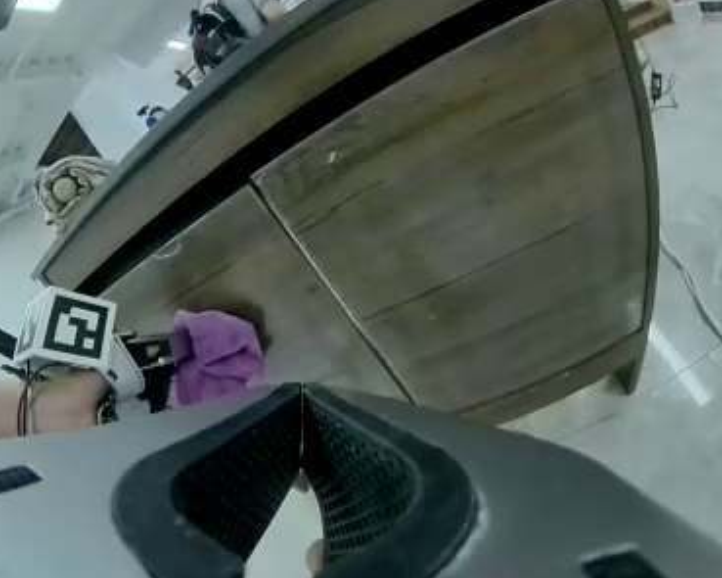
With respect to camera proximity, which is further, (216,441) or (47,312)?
(47,312)

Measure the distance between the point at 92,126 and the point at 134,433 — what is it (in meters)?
4.125

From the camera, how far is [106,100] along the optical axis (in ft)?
6.756

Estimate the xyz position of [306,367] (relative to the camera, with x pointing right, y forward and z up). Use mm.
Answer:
(-70, 391, -105)

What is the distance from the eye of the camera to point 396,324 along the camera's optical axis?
34.9 cm

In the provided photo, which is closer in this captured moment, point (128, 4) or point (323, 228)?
point (323, 228)

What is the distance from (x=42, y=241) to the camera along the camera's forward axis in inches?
116.99

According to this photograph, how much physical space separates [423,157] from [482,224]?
3.51 inches

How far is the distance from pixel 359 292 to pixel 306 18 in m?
0.259

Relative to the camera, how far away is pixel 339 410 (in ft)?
0.318

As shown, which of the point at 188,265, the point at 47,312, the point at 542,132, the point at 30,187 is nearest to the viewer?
the point at 47,312

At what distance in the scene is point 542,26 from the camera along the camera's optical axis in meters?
0.173

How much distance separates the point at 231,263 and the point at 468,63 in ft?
0.951

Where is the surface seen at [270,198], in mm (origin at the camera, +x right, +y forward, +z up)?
(-82, 254, 82)

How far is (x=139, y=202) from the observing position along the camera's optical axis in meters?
0.240

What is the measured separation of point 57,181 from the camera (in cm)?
21.4

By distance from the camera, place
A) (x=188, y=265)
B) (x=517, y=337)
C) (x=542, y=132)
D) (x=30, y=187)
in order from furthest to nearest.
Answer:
1. (x=30, y=187)
2. (x=517, y=337)
3. (x=188, y=265)
4. (x=542, y=132)

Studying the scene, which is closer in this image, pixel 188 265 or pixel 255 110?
pixel 255 110

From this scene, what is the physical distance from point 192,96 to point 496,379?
0.497m

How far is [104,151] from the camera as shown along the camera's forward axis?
95.34 inches

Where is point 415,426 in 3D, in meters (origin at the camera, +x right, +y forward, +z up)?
(0.017, 0.088, -0.041)

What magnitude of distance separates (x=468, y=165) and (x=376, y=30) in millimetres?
136

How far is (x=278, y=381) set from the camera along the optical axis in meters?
0.409
